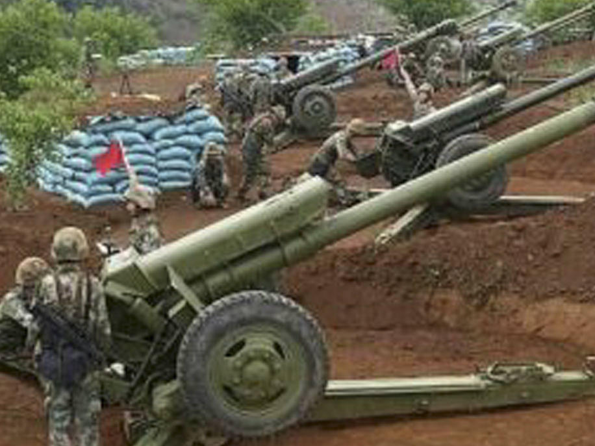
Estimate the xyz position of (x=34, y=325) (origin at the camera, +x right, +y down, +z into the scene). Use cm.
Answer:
(-142, 55, 644)

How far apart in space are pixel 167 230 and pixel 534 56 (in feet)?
71.5

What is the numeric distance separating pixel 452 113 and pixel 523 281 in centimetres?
293

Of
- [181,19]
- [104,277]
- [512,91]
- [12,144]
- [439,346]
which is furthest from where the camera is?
[181,19]

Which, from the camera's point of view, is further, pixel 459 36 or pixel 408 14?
pixel 408 14

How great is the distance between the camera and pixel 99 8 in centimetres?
6505

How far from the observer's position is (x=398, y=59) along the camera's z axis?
20573 mm

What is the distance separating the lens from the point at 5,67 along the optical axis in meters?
21.8

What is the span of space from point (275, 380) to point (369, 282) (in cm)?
381

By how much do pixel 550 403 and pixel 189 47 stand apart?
50304 mm

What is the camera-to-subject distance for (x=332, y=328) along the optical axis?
9531 millimetres

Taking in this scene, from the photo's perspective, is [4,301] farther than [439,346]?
No

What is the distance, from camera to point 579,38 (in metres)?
36.3

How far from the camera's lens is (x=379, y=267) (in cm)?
983

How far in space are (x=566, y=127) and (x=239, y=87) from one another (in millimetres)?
12304

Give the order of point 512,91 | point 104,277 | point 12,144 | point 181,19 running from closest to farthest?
1. point 104,277
2. point 12,144
3. point 512,91
4. point 181,19

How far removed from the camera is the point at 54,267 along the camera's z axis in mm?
6527

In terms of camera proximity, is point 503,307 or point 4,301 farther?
point 503,307

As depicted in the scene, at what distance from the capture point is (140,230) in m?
9.86

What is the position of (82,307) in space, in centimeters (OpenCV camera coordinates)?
(-109, 43, 608)

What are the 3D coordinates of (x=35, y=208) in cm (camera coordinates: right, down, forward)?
(-307, -17, 1398)

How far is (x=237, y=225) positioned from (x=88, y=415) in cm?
127

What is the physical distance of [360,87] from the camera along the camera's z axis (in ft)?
90.9
